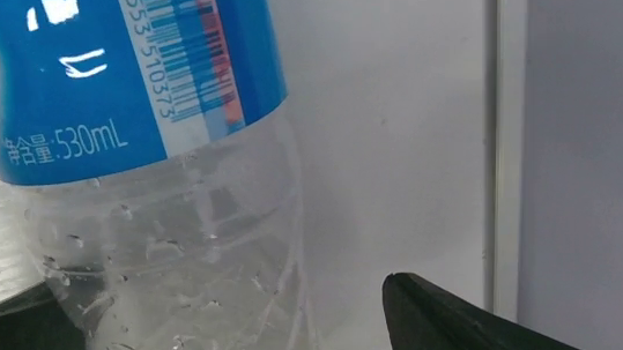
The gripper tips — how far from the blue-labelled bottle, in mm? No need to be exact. 89
